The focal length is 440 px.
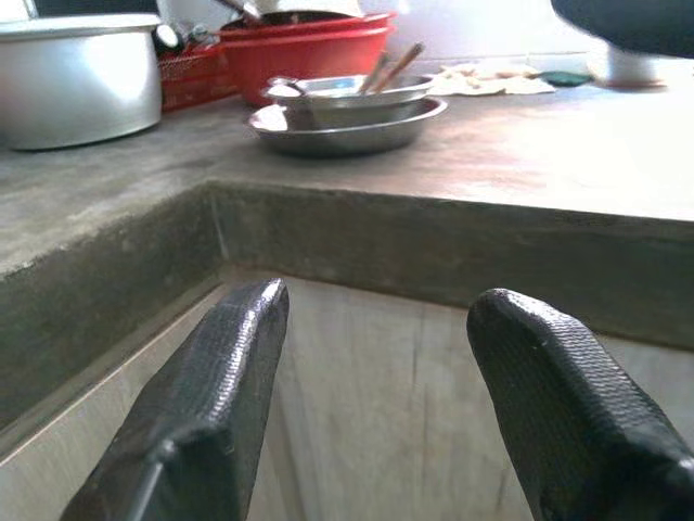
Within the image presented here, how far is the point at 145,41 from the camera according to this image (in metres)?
0.517

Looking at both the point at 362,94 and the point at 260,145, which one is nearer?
the point at 362,94

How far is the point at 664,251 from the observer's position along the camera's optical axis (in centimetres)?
23.2

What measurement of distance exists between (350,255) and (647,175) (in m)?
0.204

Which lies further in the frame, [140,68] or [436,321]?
[140,68]

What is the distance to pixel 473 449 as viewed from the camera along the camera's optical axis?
0.412 metres

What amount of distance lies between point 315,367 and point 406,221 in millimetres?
218

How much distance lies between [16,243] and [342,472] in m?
0.422

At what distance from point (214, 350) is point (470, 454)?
0.410 metres

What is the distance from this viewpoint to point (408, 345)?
0.377 m

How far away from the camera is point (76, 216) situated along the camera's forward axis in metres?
0.296

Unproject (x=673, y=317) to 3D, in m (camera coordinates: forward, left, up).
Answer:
(0.246, -0.180, -0.032)

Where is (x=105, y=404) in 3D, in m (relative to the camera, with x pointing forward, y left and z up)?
(0.295, 0.167, -0.097)

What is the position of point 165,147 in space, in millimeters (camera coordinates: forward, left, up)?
(476, 204, 124)

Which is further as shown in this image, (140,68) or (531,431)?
(140,68)

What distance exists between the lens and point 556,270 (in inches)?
10.27

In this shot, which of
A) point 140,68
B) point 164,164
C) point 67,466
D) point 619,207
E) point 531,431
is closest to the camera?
point 531,431

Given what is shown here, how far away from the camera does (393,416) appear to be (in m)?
0.436

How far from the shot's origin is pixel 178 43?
64.0 centimetres

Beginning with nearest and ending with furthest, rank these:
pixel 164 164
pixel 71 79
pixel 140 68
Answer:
pixel 164 164, pixel 71 79, pixel 140 68

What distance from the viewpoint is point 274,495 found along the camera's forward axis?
54.0cm

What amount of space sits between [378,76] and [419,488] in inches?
16.83

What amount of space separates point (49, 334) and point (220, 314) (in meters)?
0.233
